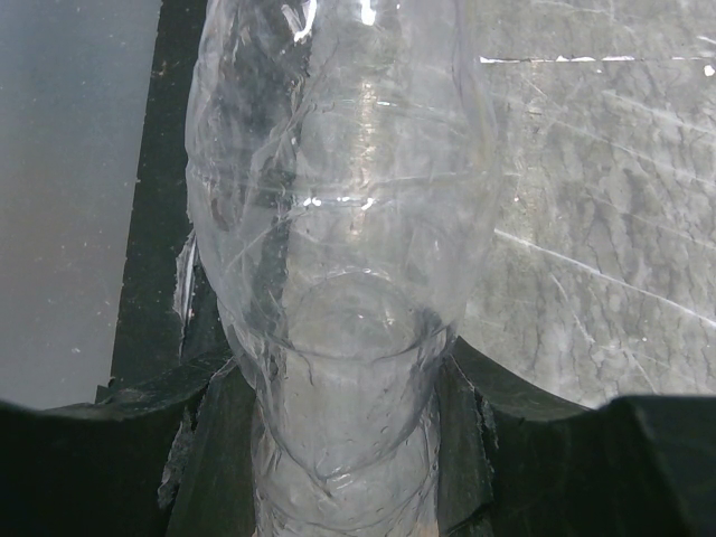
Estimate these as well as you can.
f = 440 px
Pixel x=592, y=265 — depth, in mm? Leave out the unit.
260
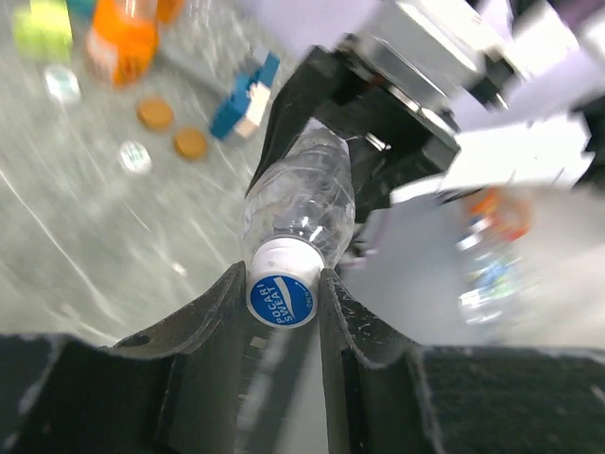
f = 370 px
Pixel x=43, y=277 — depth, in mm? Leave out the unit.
319
